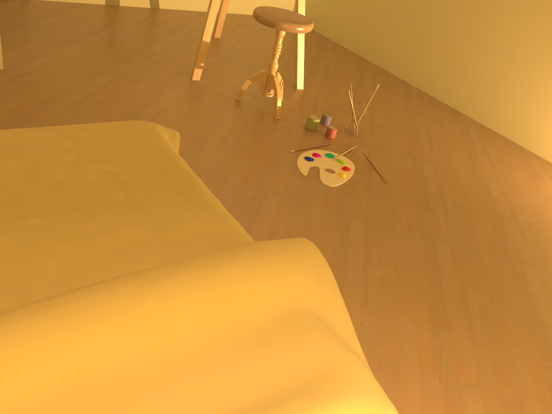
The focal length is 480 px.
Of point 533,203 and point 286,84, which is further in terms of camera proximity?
point 286,84

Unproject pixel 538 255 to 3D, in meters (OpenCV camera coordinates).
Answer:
(1.22, 0.22, 2.22)

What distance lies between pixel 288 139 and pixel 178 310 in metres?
1.88

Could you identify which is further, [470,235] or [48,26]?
[48,26]

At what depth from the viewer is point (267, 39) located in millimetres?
4243

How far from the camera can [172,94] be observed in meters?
2.82

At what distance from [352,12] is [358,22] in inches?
4.6

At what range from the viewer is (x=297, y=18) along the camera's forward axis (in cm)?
275

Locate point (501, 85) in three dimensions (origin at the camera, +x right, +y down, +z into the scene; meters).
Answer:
(1.62, -0.87, 3.44)

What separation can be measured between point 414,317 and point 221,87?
78.4 inches

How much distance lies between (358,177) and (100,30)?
7.44 feet

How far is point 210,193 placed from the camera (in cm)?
131

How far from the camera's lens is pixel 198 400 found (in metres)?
0.79

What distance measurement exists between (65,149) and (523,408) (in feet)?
5.09

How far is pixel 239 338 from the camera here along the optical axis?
0.91 m

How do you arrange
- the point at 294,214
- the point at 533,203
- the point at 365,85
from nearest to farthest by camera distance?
the point at 294,214 → the point at 533,203 → the point at 365,85

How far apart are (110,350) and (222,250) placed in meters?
0.31

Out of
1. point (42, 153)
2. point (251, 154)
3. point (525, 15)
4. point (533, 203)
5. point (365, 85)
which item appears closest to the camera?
point (42, 153)

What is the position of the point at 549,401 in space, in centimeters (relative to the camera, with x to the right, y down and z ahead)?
(86, 61, 151)

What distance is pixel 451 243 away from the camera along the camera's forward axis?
7.03ft

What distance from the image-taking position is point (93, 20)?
364cm

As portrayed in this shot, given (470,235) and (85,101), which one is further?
(85,101)

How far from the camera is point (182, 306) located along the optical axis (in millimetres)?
883
